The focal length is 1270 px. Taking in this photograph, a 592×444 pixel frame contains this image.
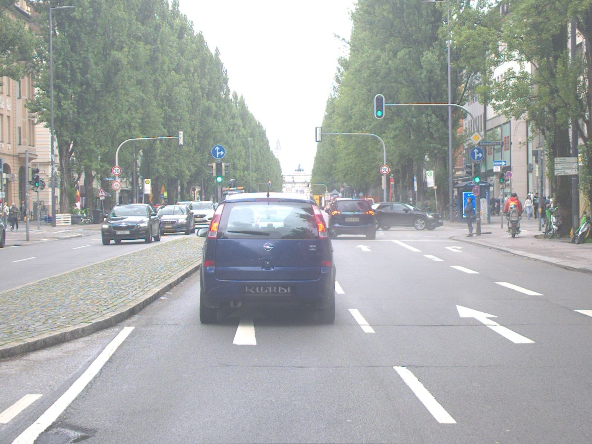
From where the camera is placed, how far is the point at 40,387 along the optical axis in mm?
10400

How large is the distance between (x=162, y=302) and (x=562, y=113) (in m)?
33.2

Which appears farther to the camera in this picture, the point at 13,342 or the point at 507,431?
the point at 13,342

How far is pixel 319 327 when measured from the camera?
15.3m

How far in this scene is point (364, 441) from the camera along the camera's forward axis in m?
8.10

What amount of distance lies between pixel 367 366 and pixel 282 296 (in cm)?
287

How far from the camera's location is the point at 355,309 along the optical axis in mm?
17911

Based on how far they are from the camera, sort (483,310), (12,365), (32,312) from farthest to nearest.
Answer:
1. (483,310)
2. (32,312)
3. (12,365)

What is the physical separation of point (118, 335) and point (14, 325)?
116cm

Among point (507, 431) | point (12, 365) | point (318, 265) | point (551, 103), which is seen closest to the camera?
point (507, 431)

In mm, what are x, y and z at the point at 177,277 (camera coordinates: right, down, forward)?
(-2119, 980, 22644)

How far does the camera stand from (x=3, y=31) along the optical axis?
194 ft

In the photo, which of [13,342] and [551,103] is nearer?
[13,342]

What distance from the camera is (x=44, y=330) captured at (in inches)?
539

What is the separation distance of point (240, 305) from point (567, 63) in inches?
1410

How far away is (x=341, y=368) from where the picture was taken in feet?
38.1

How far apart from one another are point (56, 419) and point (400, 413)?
2.47 metres

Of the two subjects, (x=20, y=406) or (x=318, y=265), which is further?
(x=318, y=265)

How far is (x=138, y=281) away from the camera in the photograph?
21472 mm

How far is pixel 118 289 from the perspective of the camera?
19650 millimetres

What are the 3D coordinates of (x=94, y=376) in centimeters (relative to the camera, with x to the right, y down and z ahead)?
(-177, 135, 1116)

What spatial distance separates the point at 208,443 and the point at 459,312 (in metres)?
9.29

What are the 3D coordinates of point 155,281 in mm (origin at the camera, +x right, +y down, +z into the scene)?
(-2383, 998, 21482)
